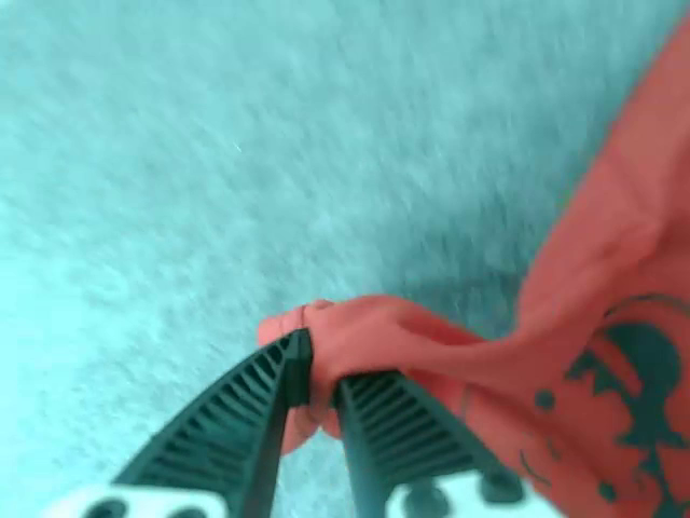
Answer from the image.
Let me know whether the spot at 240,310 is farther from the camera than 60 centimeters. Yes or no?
No.
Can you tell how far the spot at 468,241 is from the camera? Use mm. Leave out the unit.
263
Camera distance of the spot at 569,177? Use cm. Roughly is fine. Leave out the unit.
26
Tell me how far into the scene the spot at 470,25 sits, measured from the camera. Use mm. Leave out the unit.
288
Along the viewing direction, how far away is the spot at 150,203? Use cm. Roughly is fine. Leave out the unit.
32
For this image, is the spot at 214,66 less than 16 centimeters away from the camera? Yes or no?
No.
